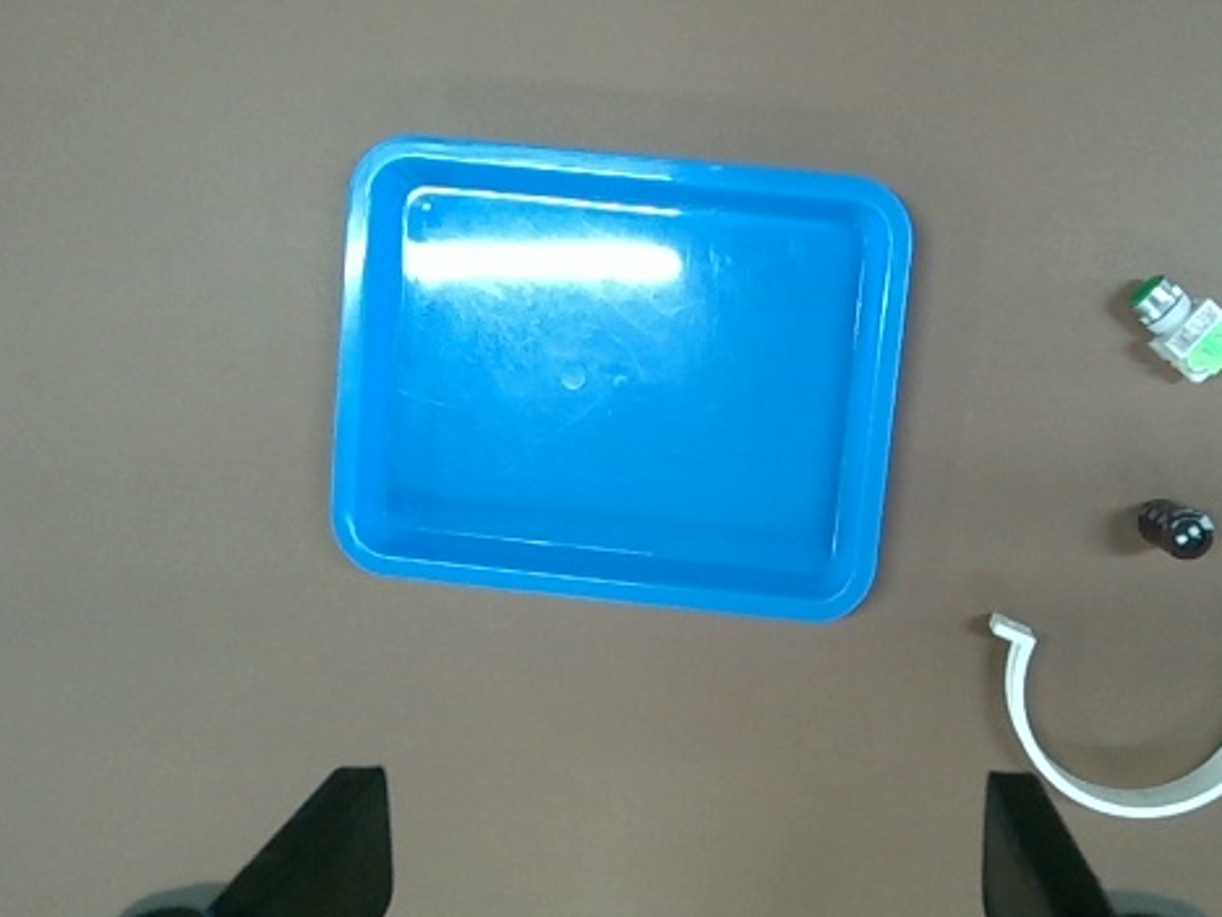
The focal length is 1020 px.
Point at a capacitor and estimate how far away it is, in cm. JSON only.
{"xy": [1178, 529], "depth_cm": 57.5}
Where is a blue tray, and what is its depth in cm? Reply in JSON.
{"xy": [622, 364], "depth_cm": 62.6}
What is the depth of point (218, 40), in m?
0.62
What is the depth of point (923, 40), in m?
0.60
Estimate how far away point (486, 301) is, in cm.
62.5
